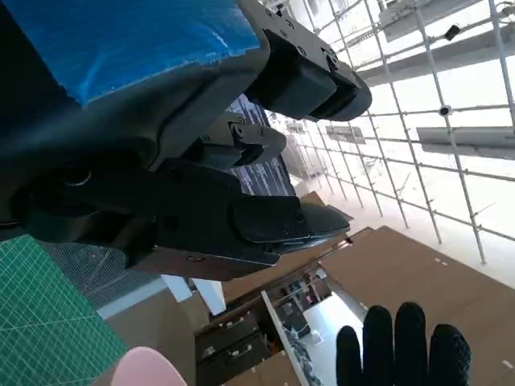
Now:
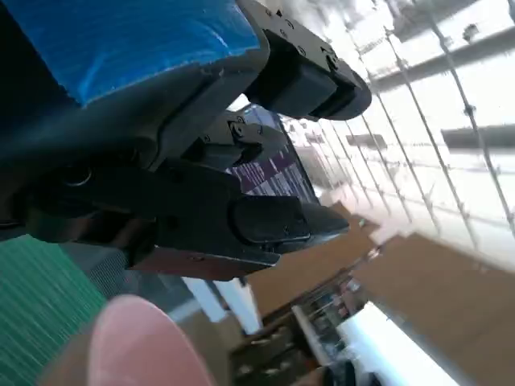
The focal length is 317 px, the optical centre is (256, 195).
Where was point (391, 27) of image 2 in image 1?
[377, 19]
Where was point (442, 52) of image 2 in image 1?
[424, 50]
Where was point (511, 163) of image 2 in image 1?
[479, 164]
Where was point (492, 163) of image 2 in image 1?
[461, 164]
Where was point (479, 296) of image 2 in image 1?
[438, 288]
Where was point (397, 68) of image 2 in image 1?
[380, 62]
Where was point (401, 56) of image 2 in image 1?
[384, 51]
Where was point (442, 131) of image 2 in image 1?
[418, 129]
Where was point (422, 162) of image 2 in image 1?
[396, 157]
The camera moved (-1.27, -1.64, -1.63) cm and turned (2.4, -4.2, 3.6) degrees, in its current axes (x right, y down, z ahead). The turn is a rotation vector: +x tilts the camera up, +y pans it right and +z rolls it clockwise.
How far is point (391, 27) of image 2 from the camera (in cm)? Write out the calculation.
Same point in image 1: (377, 19)
Lens distortion: small
With the camera's turn undone = (377, 19) rotated by (-2.4, 4.2, -3.6) degrees = (390, 23)
Shift in y = 23 - 27 = -4 px, too small to triangulate
Estimated depth ~ 292.2 cm
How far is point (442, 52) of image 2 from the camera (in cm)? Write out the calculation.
Same point in image 1: (424, 50)
Lens distortion: small
With the camera's turn undone = (424, 50) rotated by (-2.4, 4.2, -3.6) degrees = (442, 49)
Shift in y = 49 - 52 = -3 px, too small to triangulate
Estimated depth ~ 254.5 cm
